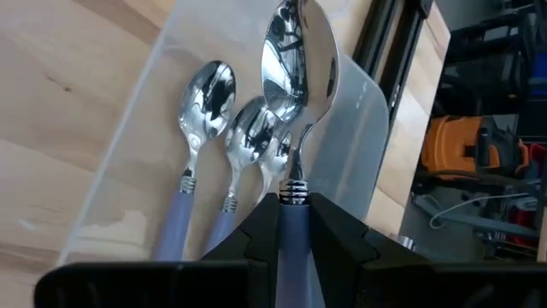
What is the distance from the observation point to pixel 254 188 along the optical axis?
8.16 inches

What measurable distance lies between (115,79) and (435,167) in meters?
2.189

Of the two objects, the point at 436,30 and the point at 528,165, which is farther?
the point at 528,165

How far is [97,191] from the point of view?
0.497ft

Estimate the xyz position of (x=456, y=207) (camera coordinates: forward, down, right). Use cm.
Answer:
(236.9, 44.6, 159.2)

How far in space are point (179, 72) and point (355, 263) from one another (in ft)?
0.518

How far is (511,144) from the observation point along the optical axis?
6.049 feet

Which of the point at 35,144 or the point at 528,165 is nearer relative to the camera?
the point at 35,144

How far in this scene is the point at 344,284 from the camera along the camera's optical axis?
0.227 feet

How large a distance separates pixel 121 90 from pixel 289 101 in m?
0.106

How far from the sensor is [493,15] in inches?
121.64

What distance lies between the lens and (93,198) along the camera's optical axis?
0.151m

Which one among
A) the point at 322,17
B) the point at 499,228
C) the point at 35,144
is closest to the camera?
the point at 322,17

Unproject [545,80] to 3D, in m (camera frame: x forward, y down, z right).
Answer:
(2.186, -0.589, 2.168)

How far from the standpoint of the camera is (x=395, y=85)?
0.300 meters

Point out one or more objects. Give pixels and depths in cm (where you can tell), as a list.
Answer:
- clear container (128, 179)
- silver spoon (294, 77): 10.4 cm

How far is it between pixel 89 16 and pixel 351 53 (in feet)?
0.737

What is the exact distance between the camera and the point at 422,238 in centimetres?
220.8
